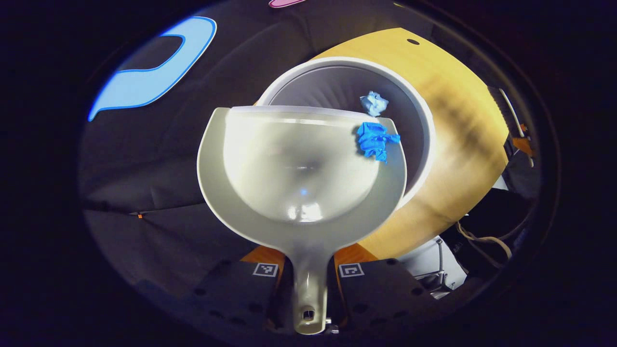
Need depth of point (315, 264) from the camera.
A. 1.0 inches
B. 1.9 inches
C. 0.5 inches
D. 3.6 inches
D
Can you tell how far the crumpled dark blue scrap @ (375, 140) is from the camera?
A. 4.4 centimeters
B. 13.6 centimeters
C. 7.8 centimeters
B
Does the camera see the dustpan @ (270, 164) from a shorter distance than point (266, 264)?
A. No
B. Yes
A
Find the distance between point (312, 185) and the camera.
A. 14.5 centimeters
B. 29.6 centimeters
A
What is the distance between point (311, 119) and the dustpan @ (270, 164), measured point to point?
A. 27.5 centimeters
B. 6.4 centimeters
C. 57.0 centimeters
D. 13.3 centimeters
B
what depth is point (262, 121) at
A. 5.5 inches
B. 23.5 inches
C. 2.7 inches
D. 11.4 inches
A
